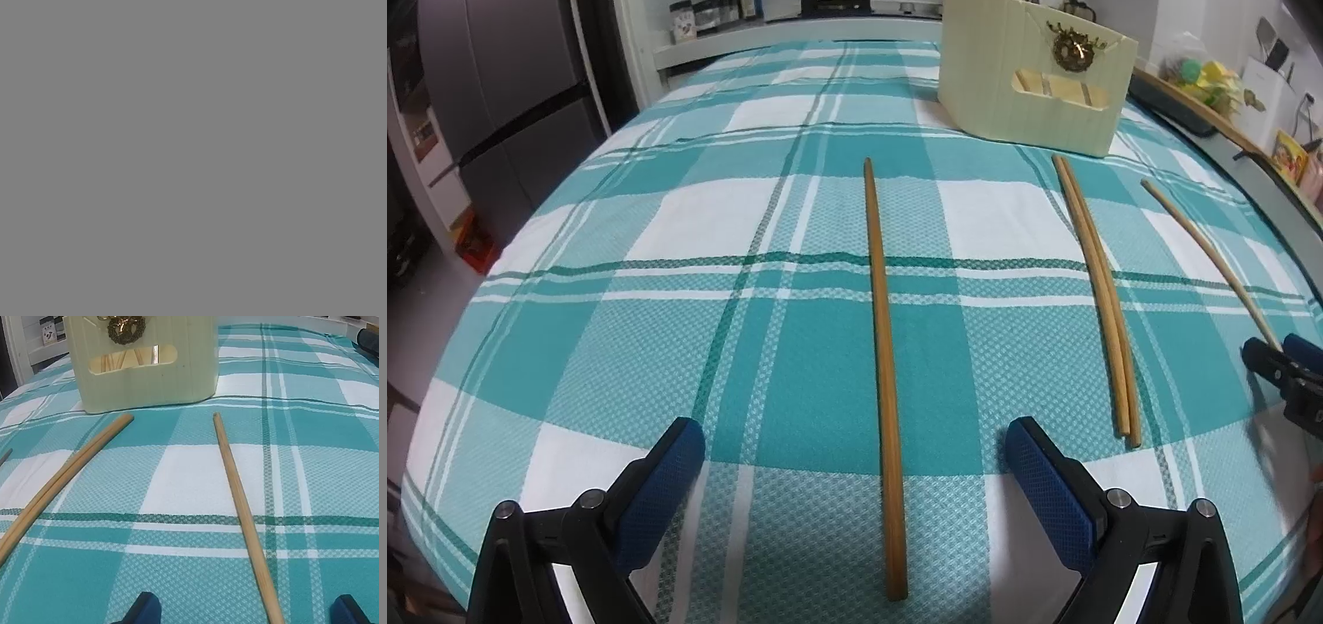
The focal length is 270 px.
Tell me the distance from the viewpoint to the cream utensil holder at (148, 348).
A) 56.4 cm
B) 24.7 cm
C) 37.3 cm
B

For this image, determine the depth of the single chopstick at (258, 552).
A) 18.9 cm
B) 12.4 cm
B

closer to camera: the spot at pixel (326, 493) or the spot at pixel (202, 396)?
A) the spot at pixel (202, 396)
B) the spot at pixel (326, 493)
B

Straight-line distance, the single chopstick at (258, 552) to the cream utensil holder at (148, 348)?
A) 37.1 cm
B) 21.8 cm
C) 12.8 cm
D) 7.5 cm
B

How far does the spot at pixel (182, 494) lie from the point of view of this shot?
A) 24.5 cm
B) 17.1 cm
B

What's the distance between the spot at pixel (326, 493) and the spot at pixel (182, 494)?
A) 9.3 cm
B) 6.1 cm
A

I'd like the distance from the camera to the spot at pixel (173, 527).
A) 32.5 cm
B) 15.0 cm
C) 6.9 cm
B

